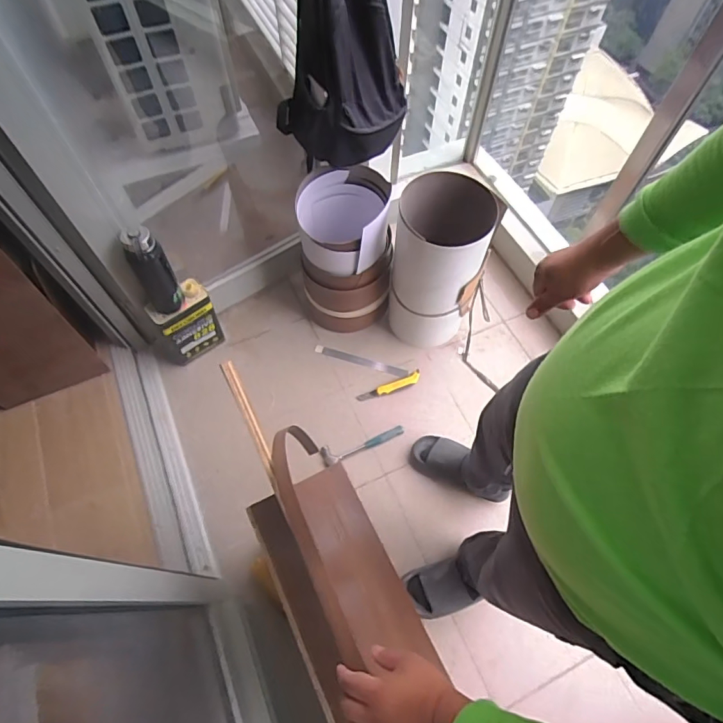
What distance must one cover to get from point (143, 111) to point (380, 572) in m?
1.33

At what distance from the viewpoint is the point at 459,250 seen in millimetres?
1080

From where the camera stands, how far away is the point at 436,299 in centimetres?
123.2

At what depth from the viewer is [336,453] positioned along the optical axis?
130.4 cm

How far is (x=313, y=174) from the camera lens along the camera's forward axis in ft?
3.94

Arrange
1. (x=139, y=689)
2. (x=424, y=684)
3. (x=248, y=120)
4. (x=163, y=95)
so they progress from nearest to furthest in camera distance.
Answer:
(x=424, y=684), (x=139, y=689), (x=163, y=95), (x=248, y=120)

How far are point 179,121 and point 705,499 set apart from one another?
149.7cm

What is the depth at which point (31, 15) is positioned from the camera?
1444 millimetres

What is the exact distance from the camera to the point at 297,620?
2.665ft

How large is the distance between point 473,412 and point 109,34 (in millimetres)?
1348

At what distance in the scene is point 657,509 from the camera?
22.5 cm

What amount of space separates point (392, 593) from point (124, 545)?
701 mm

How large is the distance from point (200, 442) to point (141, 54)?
3.384 feet

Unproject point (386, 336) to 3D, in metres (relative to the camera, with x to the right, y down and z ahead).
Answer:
(0.084, -0.082, 1.494)

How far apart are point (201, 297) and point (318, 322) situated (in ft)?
1.29

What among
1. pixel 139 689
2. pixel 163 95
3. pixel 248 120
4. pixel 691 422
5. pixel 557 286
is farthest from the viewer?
pixel 248 120

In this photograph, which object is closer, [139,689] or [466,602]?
[139,689]

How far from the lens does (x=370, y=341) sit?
1.48 meters

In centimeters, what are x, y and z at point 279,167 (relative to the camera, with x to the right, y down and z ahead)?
(-27.8, -65.8, 153.5)

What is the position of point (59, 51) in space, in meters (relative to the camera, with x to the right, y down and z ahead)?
(-1.034, -1.063, 1.550)

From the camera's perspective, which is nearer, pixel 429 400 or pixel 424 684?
pixel 424 684

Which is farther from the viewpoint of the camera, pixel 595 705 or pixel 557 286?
pixel 595 705

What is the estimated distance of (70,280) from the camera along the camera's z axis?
112.2 cm
